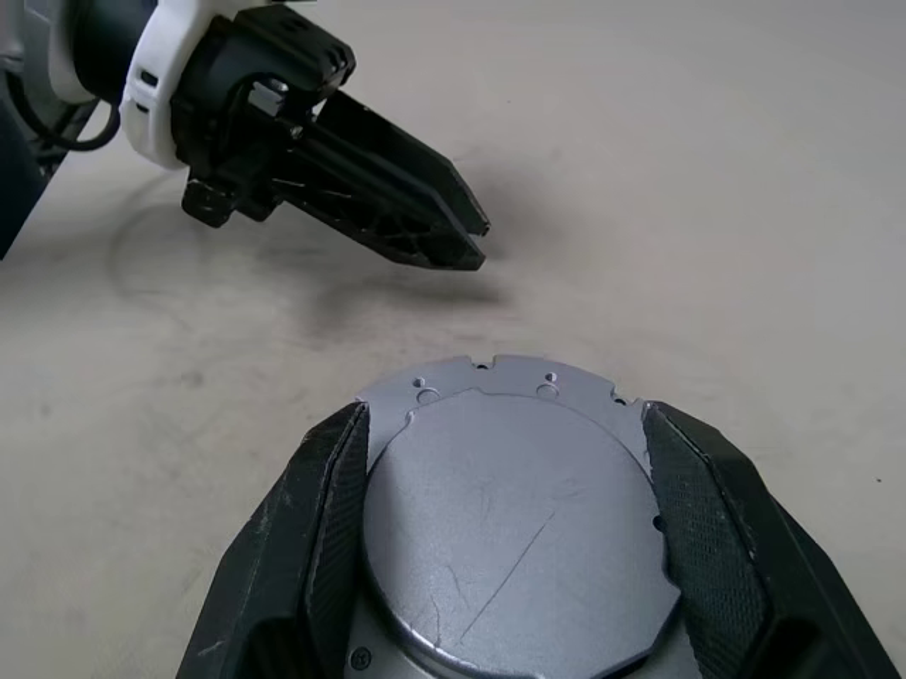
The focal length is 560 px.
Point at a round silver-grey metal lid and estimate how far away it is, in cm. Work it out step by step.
Pixel: (514, 545)
Edges: (363, 520), (654, 515)
Size in the image = sqrt((654 - 363)^2 + (520 - 515)^2) = 291 px
Real size: about 4.7 cm
Distance from the camera = focal length * real size / size in the image = 560 * 4.7 / 291 = 9.0 cm
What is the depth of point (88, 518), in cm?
13.9
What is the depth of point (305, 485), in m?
0.08
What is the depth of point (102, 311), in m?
0.20
